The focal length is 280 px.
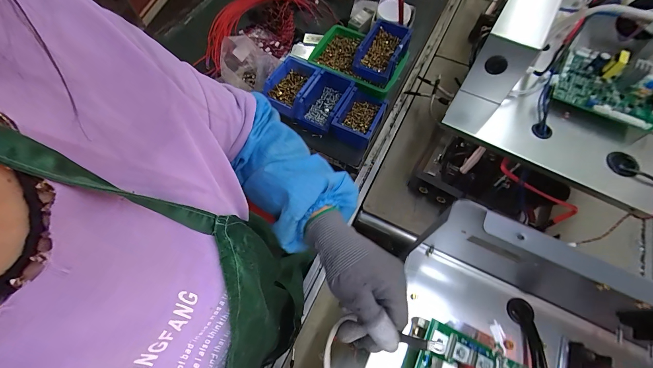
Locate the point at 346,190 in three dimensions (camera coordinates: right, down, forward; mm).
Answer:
(23, 8, 320)

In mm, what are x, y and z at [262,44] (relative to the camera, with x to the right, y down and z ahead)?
(-197, -428, 866)

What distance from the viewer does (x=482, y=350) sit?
29.3 centimetres

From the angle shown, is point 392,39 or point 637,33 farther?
point 392,39

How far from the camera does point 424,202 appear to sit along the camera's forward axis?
71.8cm

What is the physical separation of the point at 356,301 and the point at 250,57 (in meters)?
0.73

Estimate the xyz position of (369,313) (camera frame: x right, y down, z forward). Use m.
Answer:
(0.038, 0.114, 0.248)

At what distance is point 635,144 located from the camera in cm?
44.0

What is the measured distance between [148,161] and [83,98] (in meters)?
0.05

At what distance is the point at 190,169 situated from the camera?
0.681 ft

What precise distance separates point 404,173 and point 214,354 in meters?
0.62

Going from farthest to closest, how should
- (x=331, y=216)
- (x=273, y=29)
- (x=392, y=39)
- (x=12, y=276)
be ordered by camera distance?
1. (x=273, y=29)
2. (x=392, y=39)
3. (x=331, y=216)
4. (x=12, y=276)

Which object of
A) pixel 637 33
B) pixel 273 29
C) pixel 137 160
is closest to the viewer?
pixel 137 160

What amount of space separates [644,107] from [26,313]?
28.70 inches

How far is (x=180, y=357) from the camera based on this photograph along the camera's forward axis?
0.646 feet

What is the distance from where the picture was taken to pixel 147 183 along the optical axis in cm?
18.4

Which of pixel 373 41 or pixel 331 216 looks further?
pixel 373 41

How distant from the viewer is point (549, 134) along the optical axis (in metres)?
0.45

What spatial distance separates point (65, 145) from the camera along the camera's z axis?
15.0 cm

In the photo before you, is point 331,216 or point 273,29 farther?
point 273,29

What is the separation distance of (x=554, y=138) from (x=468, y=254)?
0.30 meters

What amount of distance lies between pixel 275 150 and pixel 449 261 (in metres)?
0.26

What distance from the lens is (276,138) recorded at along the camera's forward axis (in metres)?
0.33
